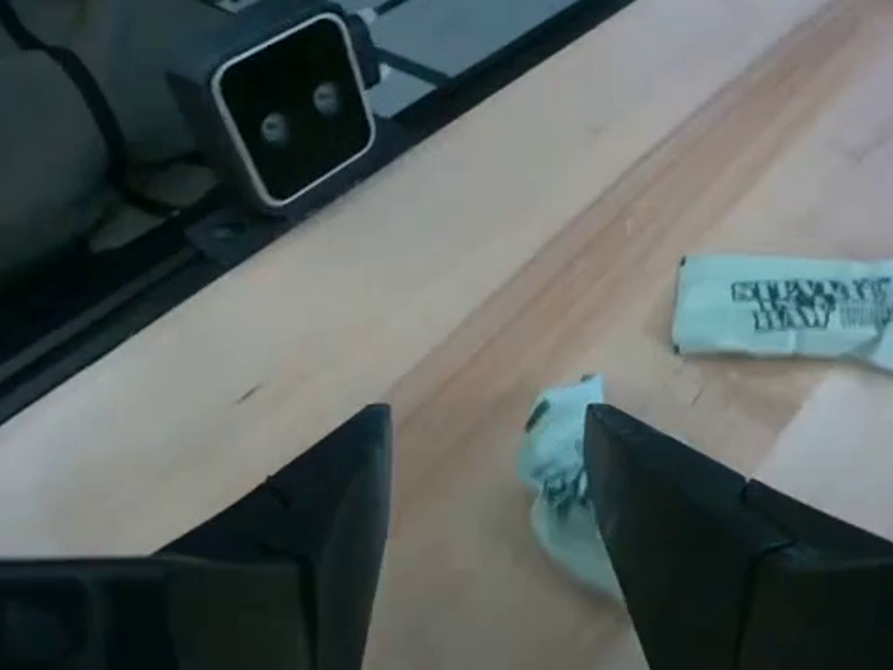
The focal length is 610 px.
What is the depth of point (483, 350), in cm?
15.0
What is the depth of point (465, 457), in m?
0.132
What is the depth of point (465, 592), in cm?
11.5
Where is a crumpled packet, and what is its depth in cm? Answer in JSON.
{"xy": [562, 474], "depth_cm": 11.7}
